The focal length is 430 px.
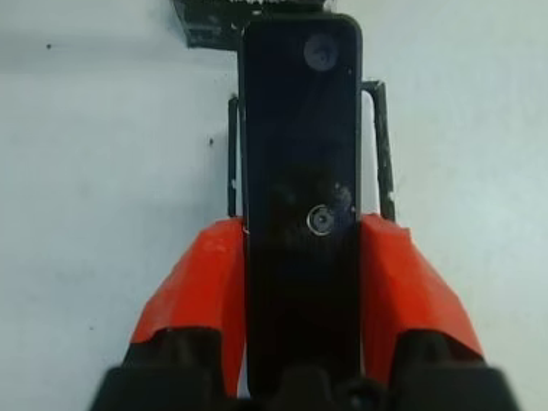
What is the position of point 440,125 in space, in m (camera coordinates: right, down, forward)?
(0.059, -0.028, 0.156)

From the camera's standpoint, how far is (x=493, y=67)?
16.2cm

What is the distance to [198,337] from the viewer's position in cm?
7.2

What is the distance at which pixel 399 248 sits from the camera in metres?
0.10

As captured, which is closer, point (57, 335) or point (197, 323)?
point (197, 323)

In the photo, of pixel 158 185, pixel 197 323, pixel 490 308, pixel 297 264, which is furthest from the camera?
pixel 158 185

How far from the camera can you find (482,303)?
0.13m

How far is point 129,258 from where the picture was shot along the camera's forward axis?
0.482 feet

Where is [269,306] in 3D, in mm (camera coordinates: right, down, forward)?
(-1, 27, 112)

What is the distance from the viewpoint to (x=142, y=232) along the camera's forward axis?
0.492 feet

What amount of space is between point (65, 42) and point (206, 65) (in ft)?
0.18

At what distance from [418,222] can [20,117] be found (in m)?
0.15

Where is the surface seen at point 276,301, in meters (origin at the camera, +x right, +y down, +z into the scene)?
(0.001, 0.025, 0.112)

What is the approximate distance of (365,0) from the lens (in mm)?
176

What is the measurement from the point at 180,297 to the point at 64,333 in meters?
0.08

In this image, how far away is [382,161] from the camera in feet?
0.43

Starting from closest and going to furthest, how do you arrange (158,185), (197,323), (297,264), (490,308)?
1. (197,323)
2. (297,264)
3. (490,308)
4. (158,185)

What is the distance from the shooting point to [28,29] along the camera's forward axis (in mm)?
182

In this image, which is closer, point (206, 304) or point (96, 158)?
point (206, 304)

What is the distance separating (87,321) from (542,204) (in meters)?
0.16

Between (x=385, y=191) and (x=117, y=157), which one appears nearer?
(x=385, y=191)

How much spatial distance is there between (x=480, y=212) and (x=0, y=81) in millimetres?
181

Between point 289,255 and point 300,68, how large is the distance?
4.5cm
